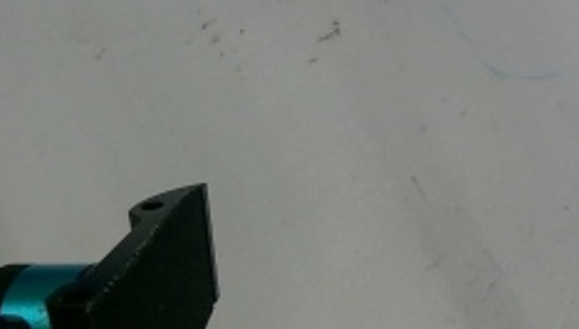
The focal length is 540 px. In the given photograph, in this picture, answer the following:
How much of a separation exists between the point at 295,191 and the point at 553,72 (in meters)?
0.147

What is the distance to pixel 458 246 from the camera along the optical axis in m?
0.259

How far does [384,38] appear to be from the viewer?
287mm

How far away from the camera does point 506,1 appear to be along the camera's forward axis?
10.85 inches

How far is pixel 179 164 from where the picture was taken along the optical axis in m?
0.302

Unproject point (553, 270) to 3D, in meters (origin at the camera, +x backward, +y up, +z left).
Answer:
(-0.247, -0.052, -0.129)

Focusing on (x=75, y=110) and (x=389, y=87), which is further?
(x=75, y=110)

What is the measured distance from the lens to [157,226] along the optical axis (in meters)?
0.084

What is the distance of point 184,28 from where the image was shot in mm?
315

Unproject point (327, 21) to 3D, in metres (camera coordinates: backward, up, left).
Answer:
(-0.297, 0.078, -0.022)

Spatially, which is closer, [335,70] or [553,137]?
[553,137]

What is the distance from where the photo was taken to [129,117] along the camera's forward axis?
12.34 inches

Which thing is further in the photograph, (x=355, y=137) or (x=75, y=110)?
(x=75, y=110)

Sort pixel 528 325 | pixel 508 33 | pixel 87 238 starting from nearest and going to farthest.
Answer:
pixel 528 325 → pixel 508 33 → pixel 87 238

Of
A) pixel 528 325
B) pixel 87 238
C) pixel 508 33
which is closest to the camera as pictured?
pixel 528 325

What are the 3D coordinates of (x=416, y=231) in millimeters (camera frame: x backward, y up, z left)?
(-266, -34, -65)

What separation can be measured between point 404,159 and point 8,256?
0.221 metres

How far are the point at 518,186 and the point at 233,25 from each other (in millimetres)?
177

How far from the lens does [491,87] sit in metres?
0.269

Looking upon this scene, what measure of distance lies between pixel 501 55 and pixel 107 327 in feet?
0.836

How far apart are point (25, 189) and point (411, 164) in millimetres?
213

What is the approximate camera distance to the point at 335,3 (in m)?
0.297

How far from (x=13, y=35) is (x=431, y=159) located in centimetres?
25.2
